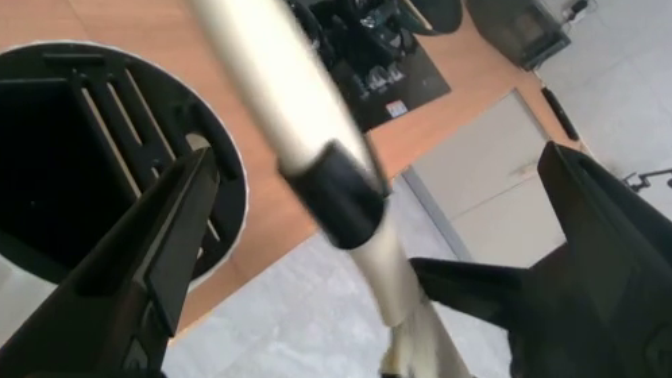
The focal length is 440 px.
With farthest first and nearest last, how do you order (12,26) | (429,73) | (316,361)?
1. (316,361)
2. (429,73)
3. (12,26)

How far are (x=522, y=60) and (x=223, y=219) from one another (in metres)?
1.73

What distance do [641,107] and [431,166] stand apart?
927 millimetres

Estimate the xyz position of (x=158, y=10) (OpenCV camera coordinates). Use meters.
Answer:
(-0.208, -0.210, 0.510)

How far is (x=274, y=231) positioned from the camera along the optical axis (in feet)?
1.59

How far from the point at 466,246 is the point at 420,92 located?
4.585ft

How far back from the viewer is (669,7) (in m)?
1.64

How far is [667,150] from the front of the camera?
1.81 m

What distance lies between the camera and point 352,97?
2.353ft

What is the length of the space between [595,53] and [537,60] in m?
0.38

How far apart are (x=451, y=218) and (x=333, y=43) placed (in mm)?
1573

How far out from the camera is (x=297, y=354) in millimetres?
1587

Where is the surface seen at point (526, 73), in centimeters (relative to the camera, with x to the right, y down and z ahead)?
(79.0, -48.0, 178.1)

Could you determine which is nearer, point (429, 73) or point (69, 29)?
point (69, 29)

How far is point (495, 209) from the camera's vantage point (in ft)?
6.66

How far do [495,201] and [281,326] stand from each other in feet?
3.67

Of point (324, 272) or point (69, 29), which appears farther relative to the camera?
point (324, 272)

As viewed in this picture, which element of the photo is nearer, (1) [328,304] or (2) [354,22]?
(2) [354,22]

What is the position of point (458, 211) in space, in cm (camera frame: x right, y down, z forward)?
(59.2, 10.7, 212.3)

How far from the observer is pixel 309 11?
0.72 meters

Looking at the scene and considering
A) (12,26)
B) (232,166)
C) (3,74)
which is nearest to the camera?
(3,74)

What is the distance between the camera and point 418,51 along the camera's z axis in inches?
40.41

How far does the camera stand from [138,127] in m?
0.21
